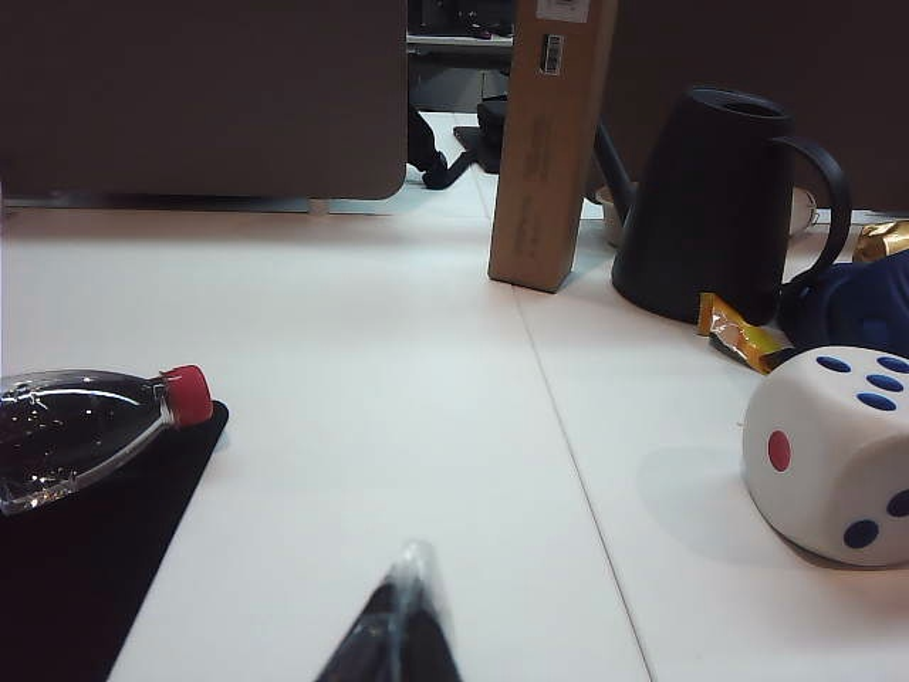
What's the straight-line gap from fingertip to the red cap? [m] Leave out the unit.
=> 0.284
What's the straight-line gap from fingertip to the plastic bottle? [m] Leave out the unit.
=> 0.281
